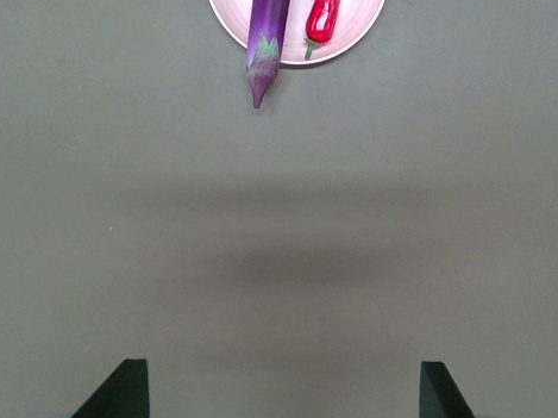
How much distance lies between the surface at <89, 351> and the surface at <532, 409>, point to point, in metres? 0.587 meters
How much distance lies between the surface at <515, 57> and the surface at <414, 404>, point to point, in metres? 0.453 meters
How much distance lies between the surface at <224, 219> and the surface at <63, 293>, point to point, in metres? 0.225 meters
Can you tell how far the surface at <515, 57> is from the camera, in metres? 0.499 meters
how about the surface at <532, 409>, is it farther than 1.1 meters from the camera no
